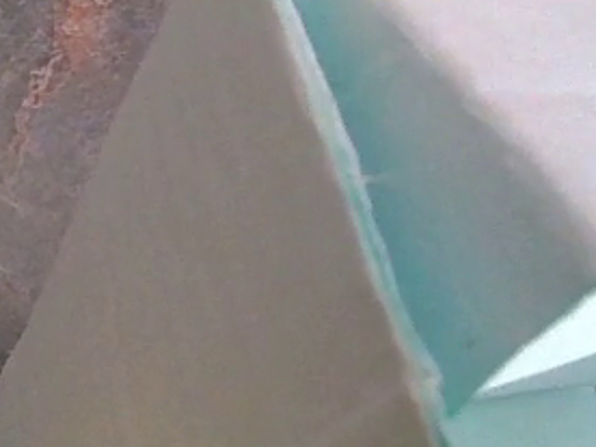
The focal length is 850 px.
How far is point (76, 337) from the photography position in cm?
7.9

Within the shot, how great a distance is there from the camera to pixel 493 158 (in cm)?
4.5

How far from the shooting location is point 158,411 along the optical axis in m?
0.06

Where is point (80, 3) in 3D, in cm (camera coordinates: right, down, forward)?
(-4.1, -4.1, 15.9)

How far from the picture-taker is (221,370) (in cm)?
5.7

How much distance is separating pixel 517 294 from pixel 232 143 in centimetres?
2.3

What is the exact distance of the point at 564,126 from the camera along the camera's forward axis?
1.90 inches

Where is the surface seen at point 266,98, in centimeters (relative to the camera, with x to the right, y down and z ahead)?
(-0.2, -0.8, 5.5)

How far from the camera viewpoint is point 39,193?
0.14 m

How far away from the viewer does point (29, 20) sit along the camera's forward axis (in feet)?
0.49

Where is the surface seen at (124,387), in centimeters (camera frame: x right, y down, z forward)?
(-1.4, 1.4, 6.9)

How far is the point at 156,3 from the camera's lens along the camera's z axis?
0.566ft

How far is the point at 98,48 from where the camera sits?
159mm

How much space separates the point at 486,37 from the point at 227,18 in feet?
0.06
